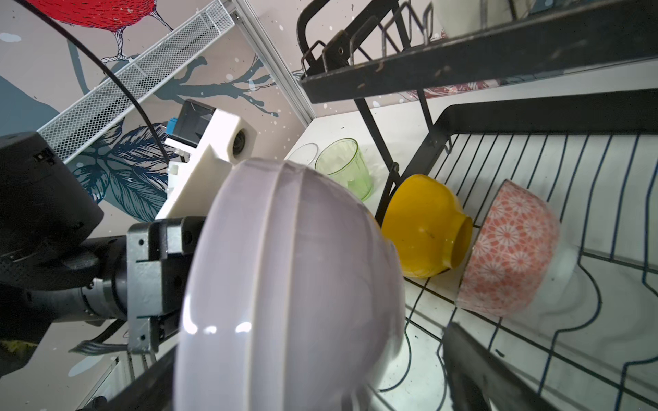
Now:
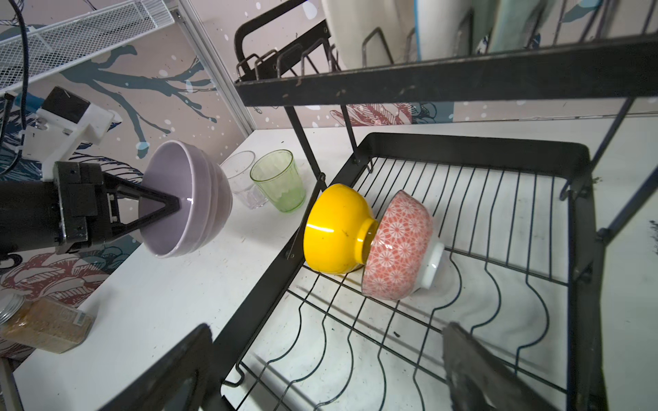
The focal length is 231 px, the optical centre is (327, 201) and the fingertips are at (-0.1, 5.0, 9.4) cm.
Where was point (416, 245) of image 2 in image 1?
[537, 254]
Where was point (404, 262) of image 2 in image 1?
[519, 276]
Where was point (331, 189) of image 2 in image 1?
[409, 183]
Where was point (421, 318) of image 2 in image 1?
[537, 339]
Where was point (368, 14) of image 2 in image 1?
out of view
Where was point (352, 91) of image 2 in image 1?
[460, 66]
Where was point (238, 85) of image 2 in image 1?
[304, 81]
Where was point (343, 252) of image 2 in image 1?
[427, 256]
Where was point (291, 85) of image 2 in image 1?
[369, 71]
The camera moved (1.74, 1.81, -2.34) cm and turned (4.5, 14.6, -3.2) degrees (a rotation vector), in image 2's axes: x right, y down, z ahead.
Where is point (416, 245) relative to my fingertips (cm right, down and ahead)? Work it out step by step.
In image 1: (537, 254)
Lens distortion: small
With the camera's turn undone = (537, 254) rotated by (-4.5, -14.6, 3.2) degrees = (448, 272)
Parallax in x = 448 − 416 = 32 px
Pixels from centre = 448 − 327 = 121 px
Depth = (focal length × move right − pixels from centre × move ahead) ÷ parallax = (231 × 1.74 − 121 × (-2.34)) ÷ 32 = (401.94 − (-283.14)) ÷ 32 = 685.08 ÷ 32 = 21.4 cm
Right of the camera ≈ 8.2 cm
Down from the camera ≈ 3.7 cm
Offset = (right, down, depth) − fingertips = (8.2, 3.7, 21.4) − (-0.1, 5.0, 9.4) = (8.3, -1.3, 12.0) cm
Between the fingers? no
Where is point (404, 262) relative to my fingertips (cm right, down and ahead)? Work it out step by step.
In image 1: (519, 276)
Lens distortion: small
With the camera's turn undone = (519, 276) rotated by (-4.5, -14.6, 3.2) degrees = (435, 291)
Parallax in x = 435 − 404 = 31 px
Pixels from centre = 435 − 327 = 108 px
Depth = (focal length × move right − pixels from centre × move ahead) ÷ parallax = (231 × 1.74 − 108 × (-2.34)) ÷ 31 = (401.94 − (-252.72)) ÷ 31 = 654.66 ÷ 31 = 21.1 cm
Right of the camera ≈ 7.0 cm
Down from the camera ≈ 5.1 cm
Offset = (right, down, depth) − fingertips = (7.0, 5.1, 21.1) − (-0.1, 5.0, 9.4) = (7.1, 0.1, 11.7) cm
Between the fingers? no
